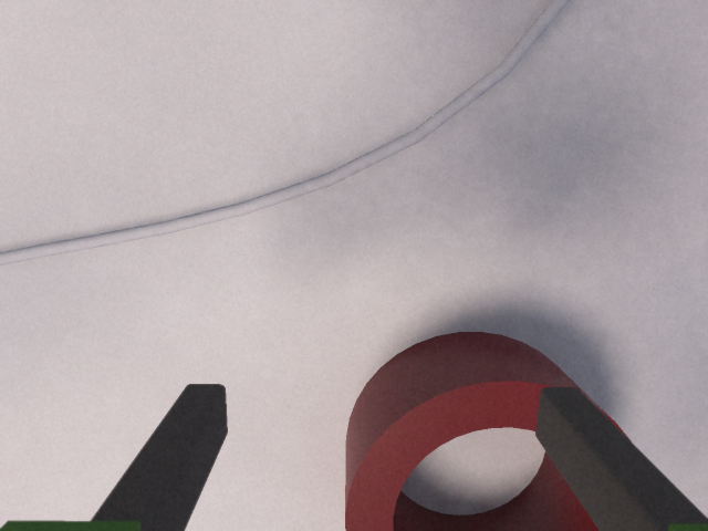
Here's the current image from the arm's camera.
The surface at (277,475) lies at roughly 21.9 cm from the camera.
The distance from the camera to the surface at (284,464) is 21.8 cm.
Between the surface at (54,378) and the surface at (530,48), the one lying at greater depth is the surface at (54,378).
The surface at (270,315) is at a depth of 20.2 cm.
